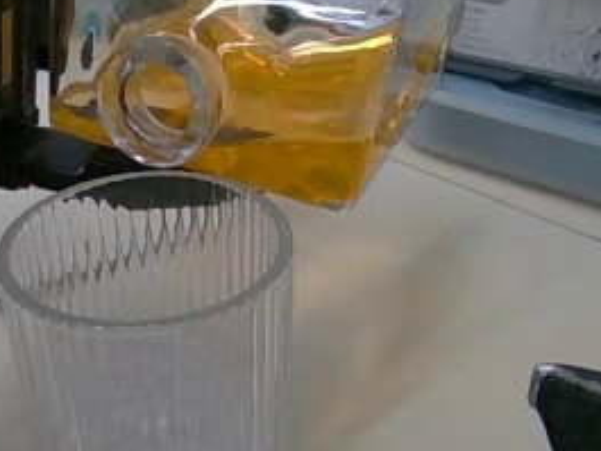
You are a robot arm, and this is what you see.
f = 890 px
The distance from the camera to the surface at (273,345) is 19.3 centimetres.
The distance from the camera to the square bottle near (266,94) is 21.6 centimetres.
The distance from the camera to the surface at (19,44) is 21.8 centimetres.
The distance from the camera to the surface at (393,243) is 37.7 centimetres.
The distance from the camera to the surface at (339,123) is 21.9 centimetres.
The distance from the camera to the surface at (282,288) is 18.7 centimetres.
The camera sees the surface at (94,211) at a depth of 21.6 centimetres.
